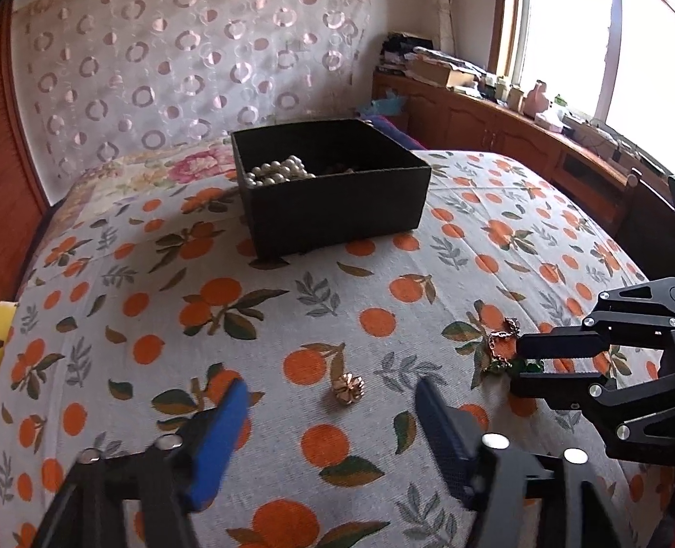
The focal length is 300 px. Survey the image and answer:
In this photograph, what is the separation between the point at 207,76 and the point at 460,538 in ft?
7.088

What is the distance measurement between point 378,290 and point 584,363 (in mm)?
161

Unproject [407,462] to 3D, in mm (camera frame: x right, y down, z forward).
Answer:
(32, 84, 113)

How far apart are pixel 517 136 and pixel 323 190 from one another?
4.723 feet

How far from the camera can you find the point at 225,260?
0.664ft

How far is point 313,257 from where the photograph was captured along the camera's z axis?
0.681 ft

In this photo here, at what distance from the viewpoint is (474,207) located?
27.9 centimetres

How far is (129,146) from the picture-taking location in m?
1.505

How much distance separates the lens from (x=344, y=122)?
0.274 meters

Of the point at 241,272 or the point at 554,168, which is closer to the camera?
the point at 241,272

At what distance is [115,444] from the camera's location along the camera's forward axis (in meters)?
0.103

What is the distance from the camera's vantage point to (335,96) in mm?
1915

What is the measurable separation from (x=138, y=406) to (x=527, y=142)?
1.566m

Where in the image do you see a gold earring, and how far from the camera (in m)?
[347,388], 0.135 m

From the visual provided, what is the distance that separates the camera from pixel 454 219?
257mm

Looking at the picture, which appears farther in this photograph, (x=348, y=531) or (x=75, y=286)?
(x=75, y=286)

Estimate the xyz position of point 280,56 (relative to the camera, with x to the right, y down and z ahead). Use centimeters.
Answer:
(-36.0, -146.4, 159.1)

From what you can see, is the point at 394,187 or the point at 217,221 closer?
the point at 394,187
